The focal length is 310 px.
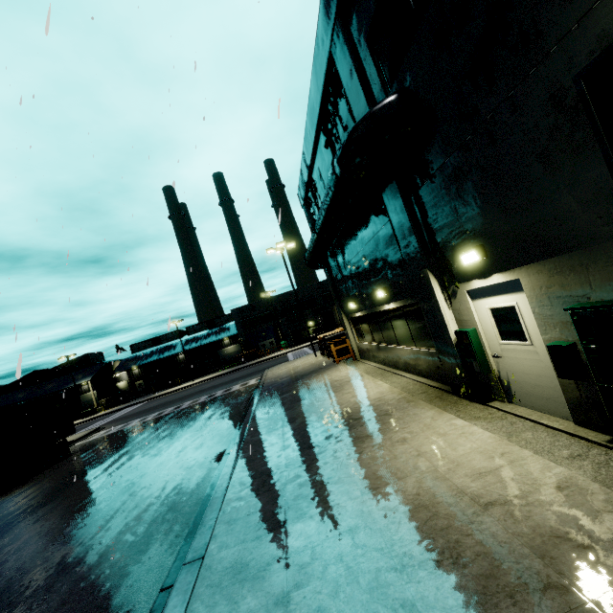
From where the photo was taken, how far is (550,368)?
5.10 m

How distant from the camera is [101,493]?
9844 millimetres

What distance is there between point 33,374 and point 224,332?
33897mm

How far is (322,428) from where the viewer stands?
8297mm

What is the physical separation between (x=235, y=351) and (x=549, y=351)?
6286cm

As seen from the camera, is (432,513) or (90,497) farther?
(90,497)

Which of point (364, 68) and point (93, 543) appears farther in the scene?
point (364, 68)

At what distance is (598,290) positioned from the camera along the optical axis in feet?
12.8

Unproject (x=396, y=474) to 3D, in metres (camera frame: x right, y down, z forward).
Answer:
(1.47, 2.76, 5.03)

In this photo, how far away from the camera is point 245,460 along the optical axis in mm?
7852

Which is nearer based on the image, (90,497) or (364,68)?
(364,68)

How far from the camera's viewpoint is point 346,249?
1397 centimetres

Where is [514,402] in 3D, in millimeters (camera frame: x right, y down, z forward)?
(4232, 1956, 6227)

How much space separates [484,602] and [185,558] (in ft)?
13.4

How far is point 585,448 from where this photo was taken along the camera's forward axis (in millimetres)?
4387

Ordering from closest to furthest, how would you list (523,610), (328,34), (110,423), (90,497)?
(523,610) < (328,34) < (90,497) < (110,423)

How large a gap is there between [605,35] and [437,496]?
5565 mm

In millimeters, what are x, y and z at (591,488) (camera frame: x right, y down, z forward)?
(3256, 2074, 3502)

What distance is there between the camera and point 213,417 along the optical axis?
53.3ft

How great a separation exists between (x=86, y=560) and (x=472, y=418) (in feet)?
27.2

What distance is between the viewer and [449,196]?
6.07m

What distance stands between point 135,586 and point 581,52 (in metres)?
9.24

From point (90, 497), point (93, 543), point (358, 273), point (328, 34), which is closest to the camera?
point (93, 543)
